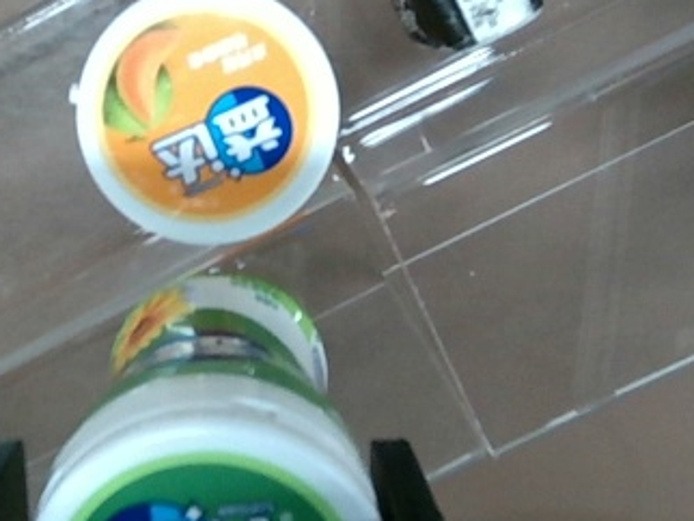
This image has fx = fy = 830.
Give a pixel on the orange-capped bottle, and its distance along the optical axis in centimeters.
(207, 115), 17 cm
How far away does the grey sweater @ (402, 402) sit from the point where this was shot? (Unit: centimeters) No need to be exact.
I can't answer that: there isn't a grey sweater in the photo.
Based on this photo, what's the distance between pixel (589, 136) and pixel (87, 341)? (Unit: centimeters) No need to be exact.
23 cm
